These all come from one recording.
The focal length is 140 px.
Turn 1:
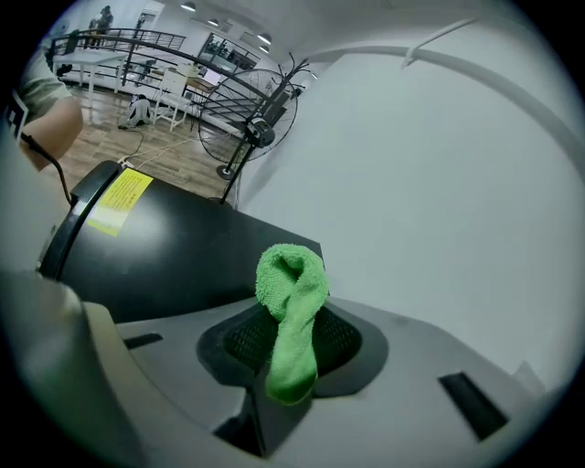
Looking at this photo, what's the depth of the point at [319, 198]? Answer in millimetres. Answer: 653
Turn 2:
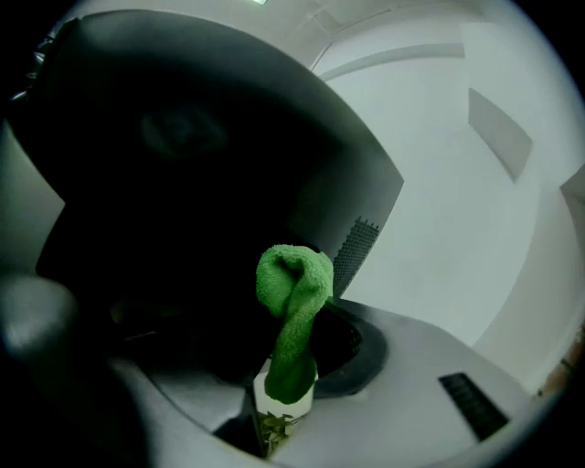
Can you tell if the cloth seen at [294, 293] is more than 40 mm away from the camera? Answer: Yep.
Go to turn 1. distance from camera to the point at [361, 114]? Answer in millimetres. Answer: 553
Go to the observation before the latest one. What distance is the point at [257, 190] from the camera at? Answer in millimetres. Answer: 1253
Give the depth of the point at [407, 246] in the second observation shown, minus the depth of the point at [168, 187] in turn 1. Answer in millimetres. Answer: 184
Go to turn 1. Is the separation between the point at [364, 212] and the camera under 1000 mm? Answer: Yep.
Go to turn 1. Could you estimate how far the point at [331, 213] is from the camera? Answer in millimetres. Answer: 584
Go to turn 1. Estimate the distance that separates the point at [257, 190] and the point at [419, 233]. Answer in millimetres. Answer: 1236
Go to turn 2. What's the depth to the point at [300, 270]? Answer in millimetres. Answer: 85
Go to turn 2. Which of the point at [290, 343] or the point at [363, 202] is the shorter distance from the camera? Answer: point at [290, 343]
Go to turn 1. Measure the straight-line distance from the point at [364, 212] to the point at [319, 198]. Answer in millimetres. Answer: 242
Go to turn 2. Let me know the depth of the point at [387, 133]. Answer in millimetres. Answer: 414
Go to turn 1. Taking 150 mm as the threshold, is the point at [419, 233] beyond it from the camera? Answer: Yep.
